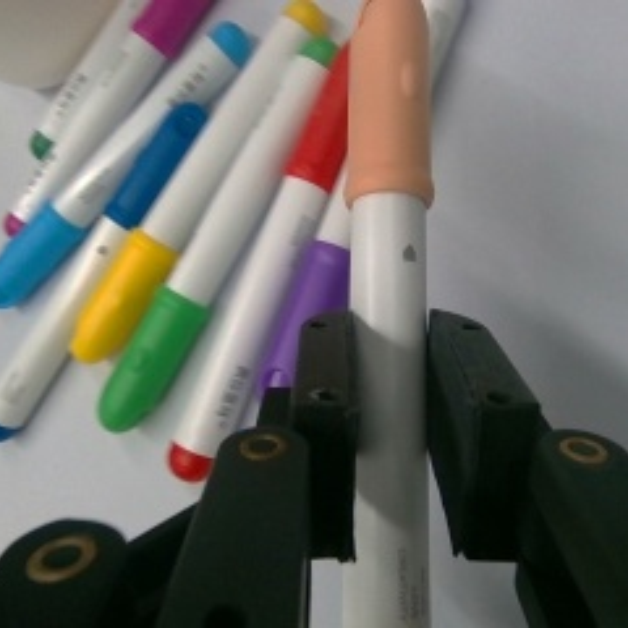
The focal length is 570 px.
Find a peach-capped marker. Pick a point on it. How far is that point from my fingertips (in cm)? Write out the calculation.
Where the fingertips would meet: at (376, 347), depth ~ 11.2 cm
Peach-capped marker: at (388, 192), depth ~ 9.4 cm
Forward = object depth - fingertip depth = 9.4 - 11.2 = -1.8 cm
Right of the fingertips ~ 0.1 cm
Down from the fingertips ~ -2.7 cm
Distance = sqrt(forward**2 + right**2 + down**2) = sqrt((-1.8)**2 + 0.1**2 + (-2.7)**2) = 3.2 cm
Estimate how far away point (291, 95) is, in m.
0.176
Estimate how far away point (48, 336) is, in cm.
19.9
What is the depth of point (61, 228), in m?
0.205
